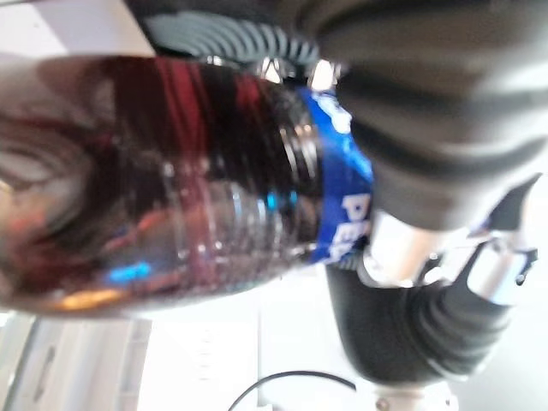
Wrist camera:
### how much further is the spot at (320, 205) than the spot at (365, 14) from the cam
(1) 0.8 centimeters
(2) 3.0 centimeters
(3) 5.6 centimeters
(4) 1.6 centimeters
2

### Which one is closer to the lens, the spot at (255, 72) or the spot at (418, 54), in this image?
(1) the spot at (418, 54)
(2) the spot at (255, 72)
1

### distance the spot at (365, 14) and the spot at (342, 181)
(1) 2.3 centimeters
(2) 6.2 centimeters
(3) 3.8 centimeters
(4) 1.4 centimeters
3

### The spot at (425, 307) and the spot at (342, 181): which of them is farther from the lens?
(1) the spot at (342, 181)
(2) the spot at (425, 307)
2

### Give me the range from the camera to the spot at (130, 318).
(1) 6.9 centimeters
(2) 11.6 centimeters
1

